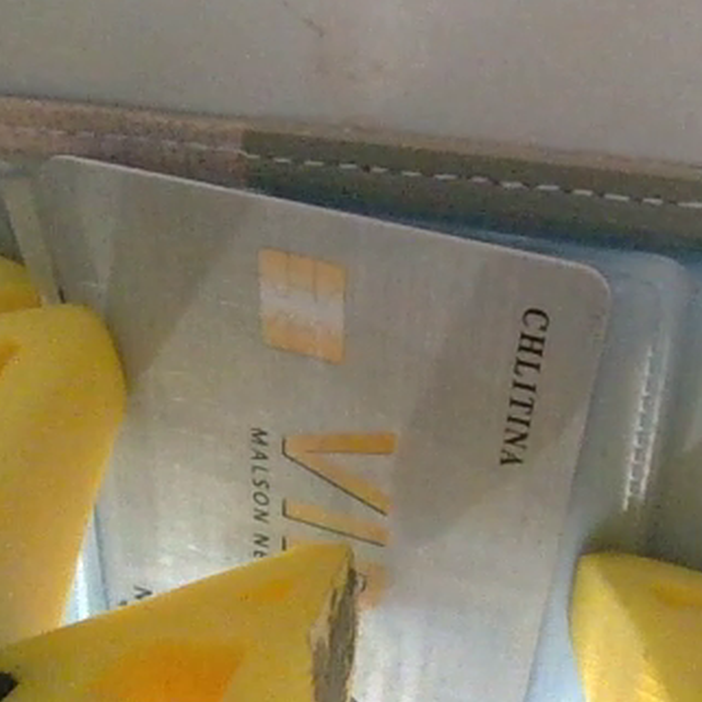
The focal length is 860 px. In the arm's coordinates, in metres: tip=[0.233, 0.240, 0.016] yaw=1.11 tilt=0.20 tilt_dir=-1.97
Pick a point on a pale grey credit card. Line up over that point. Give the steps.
Pale grey credit card: at (364, 381)
Going straight down, the gripper lands at: (481, 566)
Offset right in the image: about -0.012 m
Offset up in the image: about 0.023 m
Image right, in the arm's axes = (cos(yaw), sin(yaw)) = (cos(1.11), sin(1.11)) = (0.445, 0.896)
Image up, in the arm's axes = (-sin(yaw), cos(yaw)) = (-0.896, 0.445)
Move = offset right * image right + offset up * image up = -0.012 * (0.445, 0.896) + 0.023 * (-0.896, 0.445) = (-0.026, -0.001) m
New position = tip + move = (0.233, 0.240) + (-0.026, -0.001) = (0.207, 0.239) m
Distance to move = sqrt((-0.026)^2 + (-0.001)^2) = 0.026 m
Lined up already (within 0.02 m)? 0.026 >= 0.02, so no
